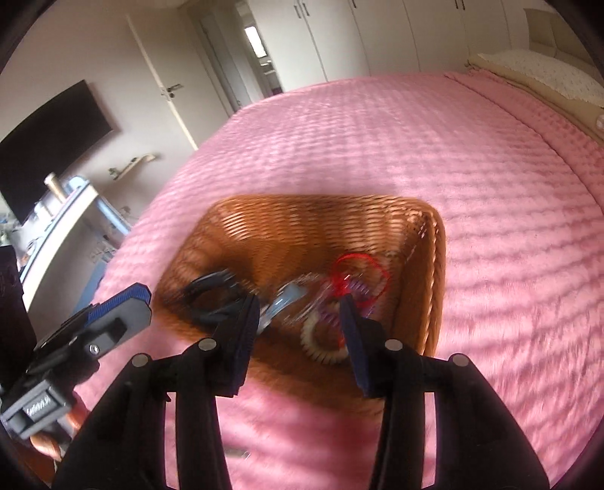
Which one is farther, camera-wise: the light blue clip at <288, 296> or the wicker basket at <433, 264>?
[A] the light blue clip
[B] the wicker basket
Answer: [A] the light blue clip
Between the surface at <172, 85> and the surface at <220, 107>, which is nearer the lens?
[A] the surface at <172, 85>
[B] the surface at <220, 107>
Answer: [A] the surface at <172, 85>
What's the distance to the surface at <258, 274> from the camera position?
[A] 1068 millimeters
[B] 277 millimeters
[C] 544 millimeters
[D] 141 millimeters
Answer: [B] 277 millimeters
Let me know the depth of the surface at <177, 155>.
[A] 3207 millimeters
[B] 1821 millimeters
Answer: [B] 1821 millimeters
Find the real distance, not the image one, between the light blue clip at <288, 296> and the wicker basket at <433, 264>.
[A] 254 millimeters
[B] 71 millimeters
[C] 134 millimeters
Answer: [C] 134 millimeters
